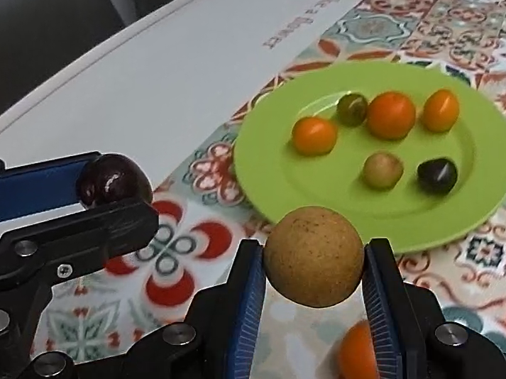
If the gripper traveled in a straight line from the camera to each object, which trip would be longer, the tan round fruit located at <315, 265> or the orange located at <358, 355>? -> The orange.
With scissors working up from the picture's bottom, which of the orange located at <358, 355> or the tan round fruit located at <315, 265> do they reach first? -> The orange.
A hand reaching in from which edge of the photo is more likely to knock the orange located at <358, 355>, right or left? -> Right.
